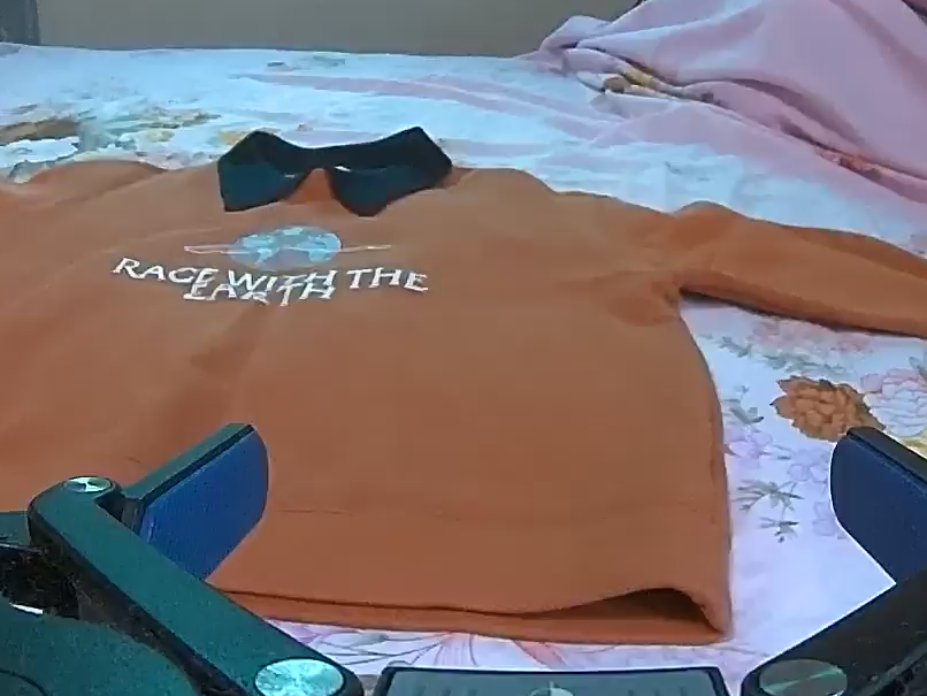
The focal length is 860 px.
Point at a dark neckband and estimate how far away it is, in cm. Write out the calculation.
Location: (261, 171)
Opposite edges: (219, 176), (450, 169)
Size in pixels = √((450 - 219)² + (176 - 169)²) = 231 px
Real size ≈ 20.4 cm
Distance = focal length × real size / size in pixels = 860 × 20.4 / 231 = 75.9 cm
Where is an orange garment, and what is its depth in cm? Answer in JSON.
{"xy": [472, 379], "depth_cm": 41.9}
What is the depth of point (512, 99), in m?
1.04
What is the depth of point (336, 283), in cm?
52.3
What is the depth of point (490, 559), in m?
0.30
